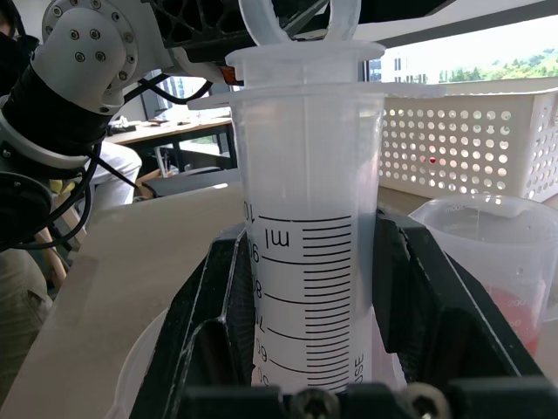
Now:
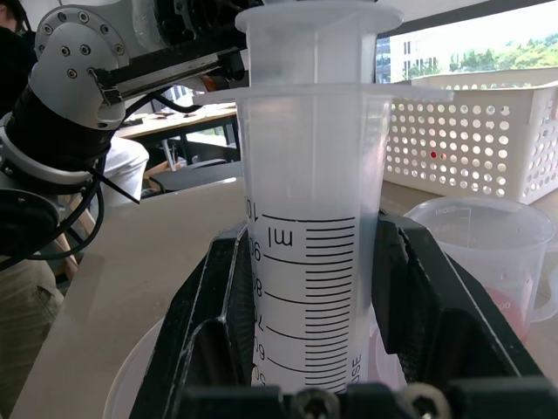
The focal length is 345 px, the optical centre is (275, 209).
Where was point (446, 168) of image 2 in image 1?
[446, 174]
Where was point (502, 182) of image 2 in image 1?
[502, 186]
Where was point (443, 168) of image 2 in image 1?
[442, 174]
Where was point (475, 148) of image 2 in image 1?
[475, 154]
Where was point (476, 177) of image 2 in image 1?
[476, 182]
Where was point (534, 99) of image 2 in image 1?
[535, 104]
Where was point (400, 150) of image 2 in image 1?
[399, 156]
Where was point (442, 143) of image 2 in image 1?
[441, 148]
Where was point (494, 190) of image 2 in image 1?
[494, 196]
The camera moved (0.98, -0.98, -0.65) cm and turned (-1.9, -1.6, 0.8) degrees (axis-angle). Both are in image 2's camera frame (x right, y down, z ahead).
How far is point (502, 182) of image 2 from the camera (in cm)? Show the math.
Match in image 1: (502, 186)
Lens distortion: small
With the camera's turn undone = (502, 186) rotated by (1.9, 1.6, -0.8) degrees = (516, 171)
Shift in x = 516 - 502 = 14 px
Pixels from centre = 516 - 275 = 241 px
Depth = (focal length * move right - pixels from centre * move ahead) / shift = (345 * 0.98 - 241 * (-0.65)) / 14 = (338.1 - (-156.65)) / 14 = 494.75 / 14 = 35.3 cm
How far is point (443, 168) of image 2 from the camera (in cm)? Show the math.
Match in image 1: (442, 174)
Lens distortion: small
With the camera's turn undone = (442, 174) rotated by (1.9, 1.6, -0.8) degrees = (454, 159)
Shift in x = 454 - 443 = 11 px
Pixels from centre = 454 - 275 = 179 px
Depth = (focal length * move right - pixels from centre * move ahead) / shift = (345 * 0.98 - 179 * (-0.65)) / 11 = (338.1 - (-116.35)) / 11 = 454.45 / 11 = 41.3 cm
